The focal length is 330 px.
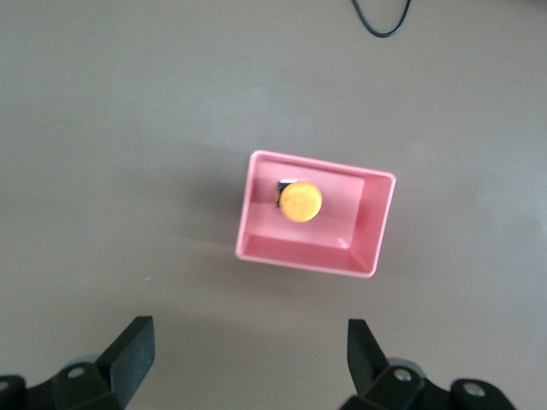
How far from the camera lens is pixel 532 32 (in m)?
0.38

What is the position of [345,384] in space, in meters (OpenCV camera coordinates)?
(0.093, 0.236, 0.435)

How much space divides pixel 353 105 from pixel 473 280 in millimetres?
272

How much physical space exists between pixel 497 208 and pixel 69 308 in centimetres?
54.3

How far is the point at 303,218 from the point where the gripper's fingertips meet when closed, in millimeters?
164

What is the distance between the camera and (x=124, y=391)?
0.393ft

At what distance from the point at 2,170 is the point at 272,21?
350 mm

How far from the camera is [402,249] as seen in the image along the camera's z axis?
0.41 m

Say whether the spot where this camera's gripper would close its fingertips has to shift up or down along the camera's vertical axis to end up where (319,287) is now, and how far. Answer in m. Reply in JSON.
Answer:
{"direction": "down", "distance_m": 0.042}

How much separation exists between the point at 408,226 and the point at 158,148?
31.4 centimetres

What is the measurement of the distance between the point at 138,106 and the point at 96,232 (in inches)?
6.17

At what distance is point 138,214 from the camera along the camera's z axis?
0.39m

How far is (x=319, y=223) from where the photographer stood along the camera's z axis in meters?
0.40

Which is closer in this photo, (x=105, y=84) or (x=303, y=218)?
(x=303, y=218)

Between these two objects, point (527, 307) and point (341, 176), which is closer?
point (341, 176)

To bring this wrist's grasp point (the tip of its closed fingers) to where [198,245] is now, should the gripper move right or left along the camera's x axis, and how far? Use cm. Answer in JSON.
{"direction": "left", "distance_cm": 8.2}

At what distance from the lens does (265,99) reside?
37.7 centimetres

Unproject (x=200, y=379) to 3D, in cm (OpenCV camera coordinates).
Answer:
(-9.7, 22.4, 42.4)

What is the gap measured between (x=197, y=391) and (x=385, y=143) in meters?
0.39

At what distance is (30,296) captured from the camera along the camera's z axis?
39.8 centimetres

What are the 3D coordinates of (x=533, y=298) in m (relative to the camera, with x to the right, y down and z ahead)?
(0.338, 0.121, 0.429)

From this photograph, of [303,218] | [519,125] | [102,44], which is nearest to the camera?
[303,218]

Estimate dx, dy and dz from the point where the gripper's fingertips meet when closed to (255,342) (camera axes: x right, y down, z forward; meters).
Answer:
(-0.014, 0.114, 0.256)

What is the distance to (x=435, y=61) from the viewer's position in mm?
379

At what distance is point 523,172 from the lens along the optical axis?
0.40 metres

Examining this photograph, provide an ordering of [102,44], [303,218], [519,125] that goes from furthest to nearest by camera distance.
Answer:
[519,125], [102,44], [303,218]

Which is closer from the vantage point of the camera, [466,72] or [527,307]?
[466,72]
